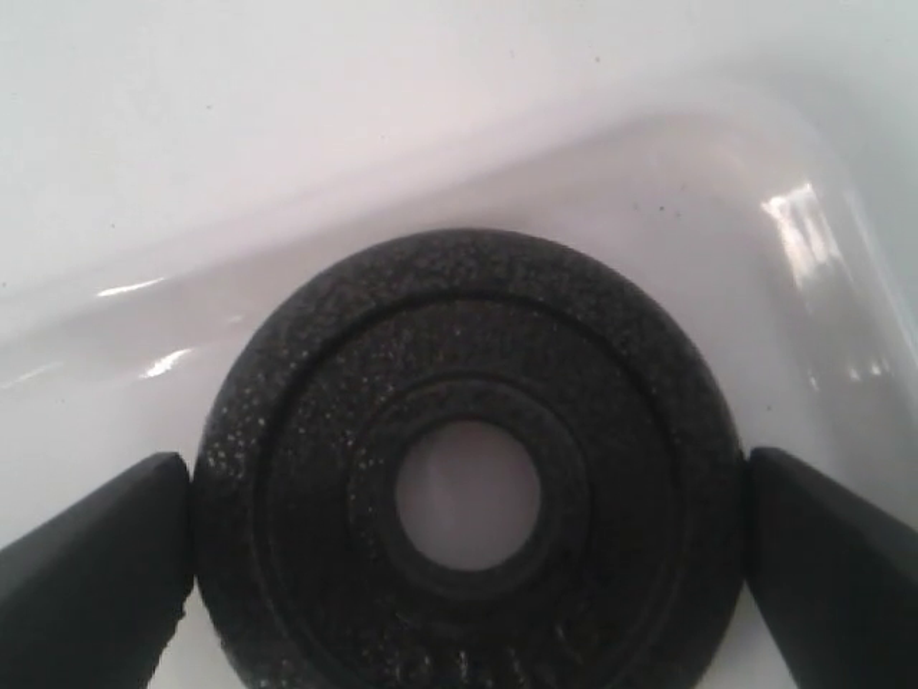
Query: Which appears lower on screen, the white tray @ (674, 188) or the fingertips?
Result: the fingertips
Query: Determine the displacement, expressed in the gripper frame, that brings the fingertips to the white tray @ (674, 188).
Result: right: 4.1 cm / up: 4.6 cm / forward: 3.9 cm
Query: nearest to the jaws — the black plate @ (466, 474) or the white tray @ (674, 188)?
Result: black plate
